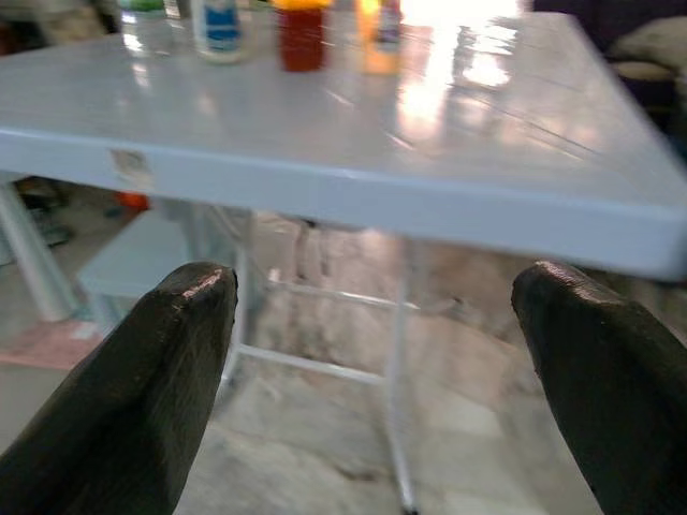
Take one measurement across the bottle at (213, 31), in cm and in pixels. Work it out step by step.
True span: about 5.9 cm
Edges: (193, 33), (240, 30)
Span in the image = sqrt((240 - 193)^2 + (33 - 30)^2) = 47 px
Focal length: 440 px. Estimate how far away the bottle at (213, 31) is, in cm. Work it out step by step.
Depth = focal length * true span / span in the image = 440 * 5.9 / 47 = 55.2 cm
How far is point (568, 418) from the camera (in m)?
0.08
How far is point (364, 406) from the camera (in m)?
0.97
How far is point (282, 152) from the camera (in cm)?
31.2
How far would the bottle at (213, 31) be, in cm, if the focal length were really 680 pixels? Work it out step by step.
Depth = focal length * true span / span in the image = 680 * 5.9 / 47 = 85.4 cm
